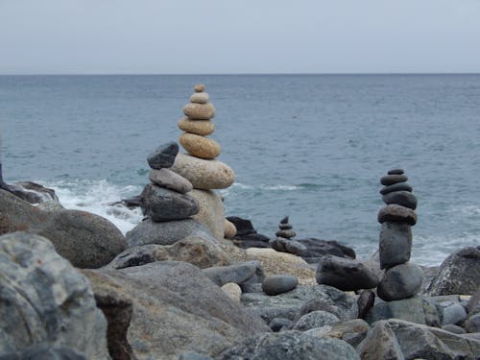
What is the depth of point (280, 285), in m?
8.945
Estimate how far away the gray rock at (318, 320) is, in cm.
684.4
